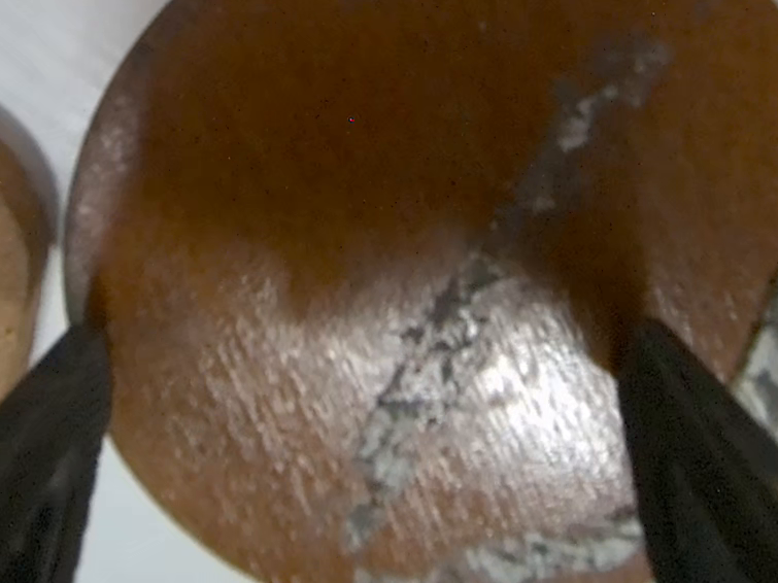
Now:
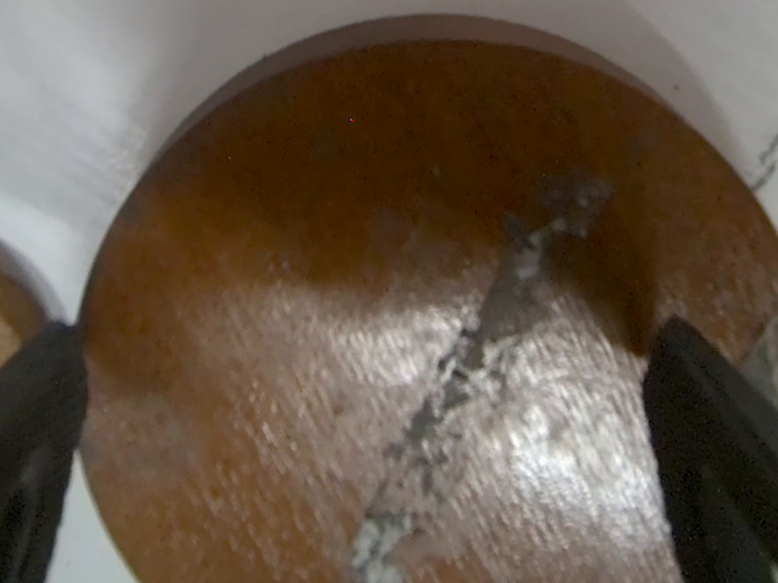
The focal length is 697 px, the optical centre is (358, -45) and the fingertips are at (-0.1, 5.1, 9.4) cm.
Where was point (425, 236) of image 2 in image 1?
[464, 98]
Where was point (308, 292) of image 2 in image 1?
[333, 158]
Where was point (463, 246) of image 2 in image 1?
[504, 112]
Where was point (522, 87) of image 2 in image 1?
out of view
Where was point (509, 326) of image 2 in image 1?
[545, 204]
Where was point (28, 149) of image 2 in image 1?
out of view
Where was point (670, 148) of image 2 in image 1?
[737, 12]
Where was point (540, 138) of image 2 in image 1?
out of view
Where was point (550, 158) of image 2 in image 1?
[608, 16]
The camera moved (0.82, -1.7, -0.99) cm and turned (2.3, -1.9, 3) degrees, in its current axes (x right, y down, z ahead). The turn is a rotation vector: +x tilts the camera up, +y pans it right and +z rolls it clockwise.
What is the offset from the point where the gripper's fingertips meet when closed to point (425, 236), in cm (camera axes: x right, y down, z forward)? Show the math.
Match in image 1: (464, 98)
Lens distortion: small, but non-square pixels can throw off triangulation
Estimated depth: about 9.8 cm
Right of the camera: about 0.9 cm
Down from the camera: about 3.7 cm
Offset = (right, down, depth) - fingertips = (0.9, 3.7, 9.8) - (-0.1, 5.1, 9.4) = (1.0, -1.4, 0.4) cm
Is that point where the fingertips would close? maybe
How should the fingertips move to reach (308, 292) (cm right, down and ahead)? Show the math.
Match in image 1: (333, 158)
Lens distortion: small, but non-square pixels can throw off triangulation
Estimated depth: about 10.0 cm
Right of the camera: about -0.7 cm
Down from the camera: about 4.5 cm
Offset = (right, down, depth) - fingertips = (-0.7, 4.5, 10.0) - (-0.1, 5.1, 9.4) = (-0.6, -0.6, 0.6) cm
Is that point where the fingertips would close? maybe
